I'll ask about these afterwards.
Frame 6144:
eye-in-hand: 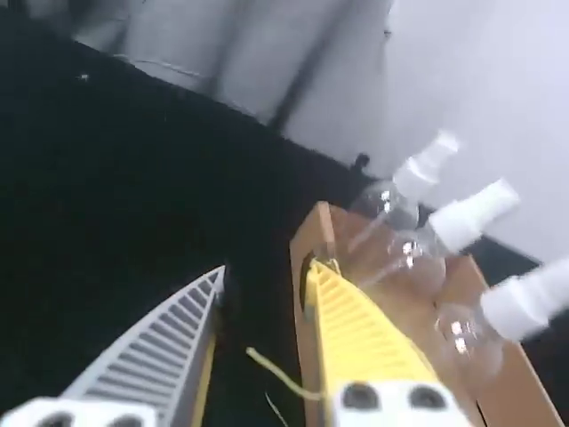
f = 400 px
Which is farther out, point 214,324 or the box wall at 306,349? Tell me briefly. Probably the box wall at 306,349.
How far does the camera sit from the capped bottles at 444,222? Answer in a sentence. The depth is 23.4 cm.
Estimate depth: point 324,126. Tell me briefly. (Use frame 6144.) Maybe 63.4 cm.
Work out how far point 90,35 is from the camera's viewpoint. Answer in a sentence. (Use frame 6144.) I'd estimate 55.0 cm.
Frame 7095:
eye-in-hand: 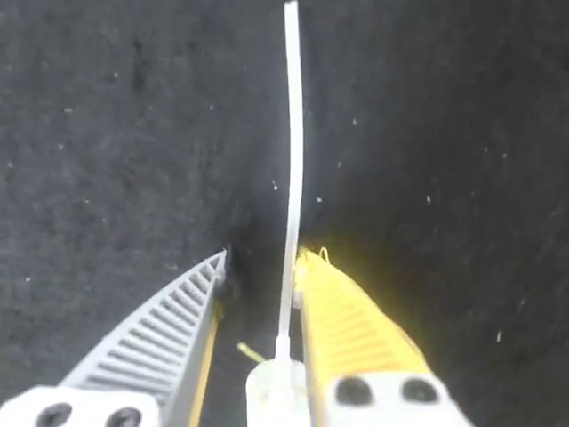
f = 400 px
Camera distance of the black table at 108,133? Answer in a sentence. The black table at 108,133 sits about 11.8 cm away.
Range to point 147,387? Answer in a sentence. The camera is 8.0 cm from point 147,387.
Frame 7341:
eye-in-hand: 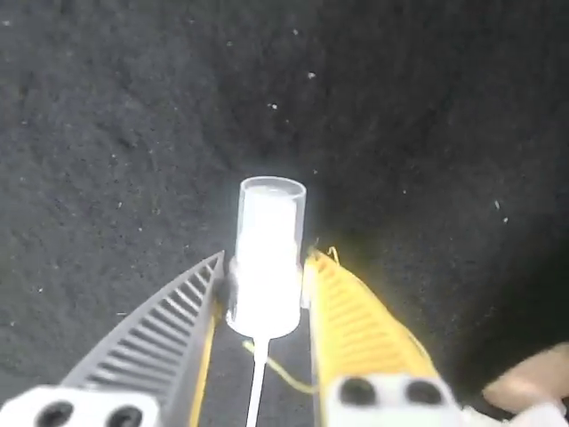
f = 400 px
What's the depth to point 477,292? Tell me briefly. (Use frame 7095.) 13.4 cm from the camera.
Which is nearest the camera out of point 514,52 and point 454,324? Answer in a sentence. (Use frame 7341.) It's point 514,52.
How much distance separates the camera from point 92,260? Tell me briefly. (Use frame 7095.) Maybe 12.7 cm.
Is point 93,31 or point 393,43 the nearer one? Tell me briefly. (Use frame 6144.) Going with point 93,31.
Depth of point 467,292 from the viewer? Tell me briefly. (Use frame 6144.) Somewhere near 33.4 cm.
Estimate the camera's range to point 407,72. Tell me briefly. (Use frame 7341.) Depth: 11.3 cm.
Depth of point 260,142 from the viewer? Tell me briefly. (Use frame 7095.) Approximately 12.1 cm.
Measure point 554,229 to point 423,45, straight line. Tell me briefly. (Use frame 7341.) Somewhere around 6.6 cm.
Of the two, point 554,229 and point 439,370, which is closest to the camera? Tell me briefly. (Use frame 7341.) point 554,229
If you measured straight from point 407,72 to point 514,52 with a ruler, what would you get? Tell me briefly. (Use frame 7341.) Close to 2.7 cm.
